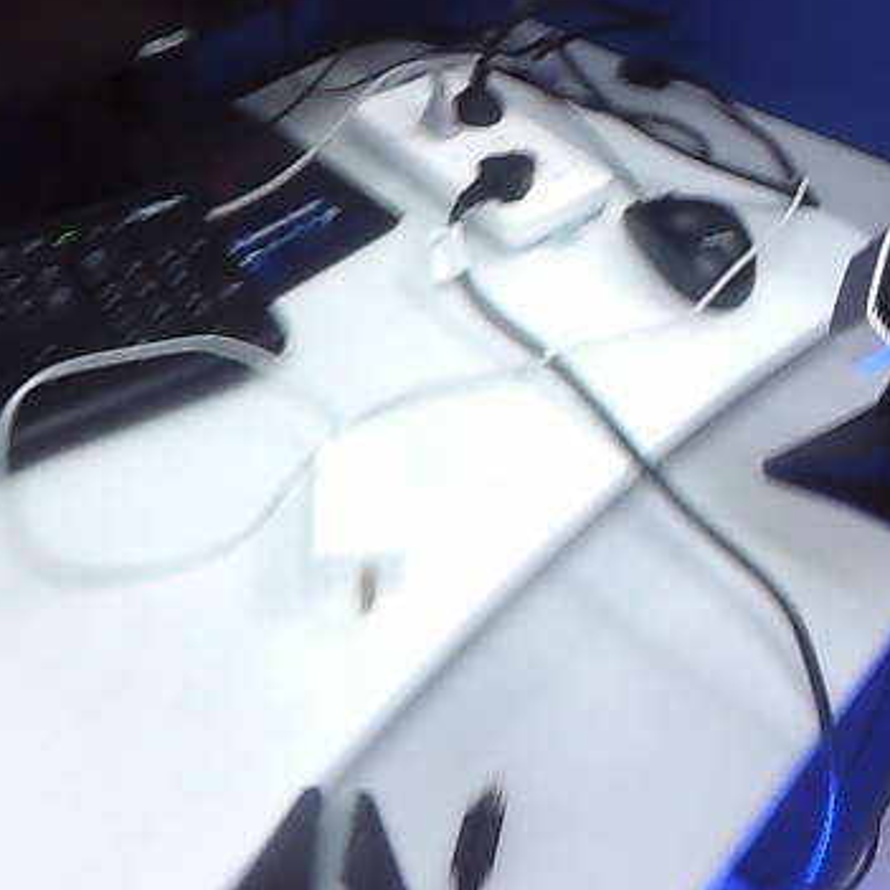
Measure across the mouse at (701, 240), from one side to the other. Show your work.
Physical size ≈ 6.4 cm
Edge pixels: (659, 277), (734, 213)
Size in the image = √((734 − 659)² + (277 − 213)²) = 99 px
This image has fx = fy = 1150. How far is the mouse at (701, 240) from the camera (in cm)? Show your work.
Depth = focal length × physical size / size in the image = 1150 × 6.4 / 99 = 74.3 cm
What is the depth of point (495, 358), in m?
0.663
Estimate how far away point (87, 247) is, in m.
0.672
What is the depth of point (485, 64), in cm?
77.6
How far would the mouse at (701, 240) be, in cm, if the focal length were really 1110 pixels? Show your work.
Depth = focal length × physical size / size in the image = 1110 × 6.4 / 99 = 71.8 cm
